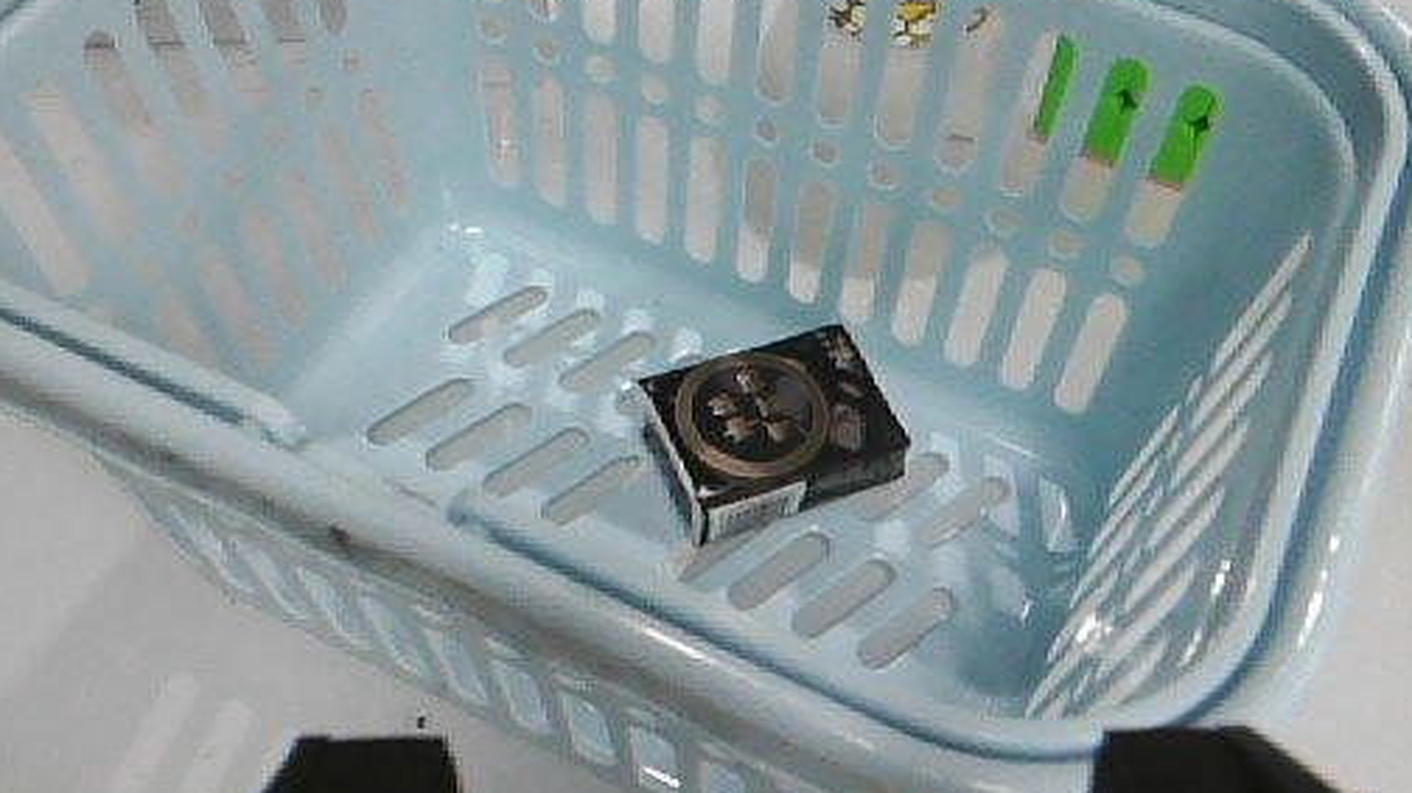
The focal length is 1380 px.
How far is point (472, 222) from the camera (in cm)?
49.4
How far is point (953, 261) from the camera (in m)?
0.418
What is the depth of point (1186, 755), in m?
0.108
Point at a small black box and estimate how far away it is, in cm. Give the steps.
Pixel: (774, 427)
Edges: (670, 463), (877, 391)
Apparent span = √((877 - 670)² + (463 - 391)²) = 219 px
Real span ≈ 7.1 cm
Depth = focal length · real span / apparent span = 1380 · 7.1 / 219 = 44.7 cm
